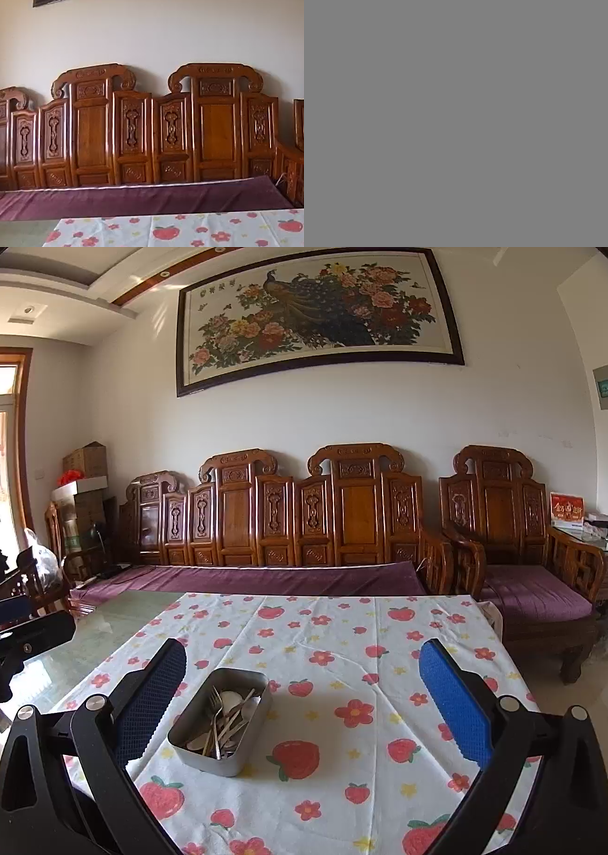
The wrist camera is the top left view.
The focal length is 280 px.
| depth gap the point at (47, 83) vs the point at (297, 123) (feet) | 0.8 |
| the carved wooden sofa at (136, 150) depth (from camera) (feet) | 5.1 |
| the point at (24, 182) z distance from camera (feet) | 5.4 |
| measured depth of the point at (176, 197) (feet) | 4.2 |
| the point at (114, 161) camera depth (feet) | 5.2 |
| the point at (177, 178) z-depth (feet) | 5.0 |
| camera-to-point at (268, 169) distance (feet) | 4.8 |
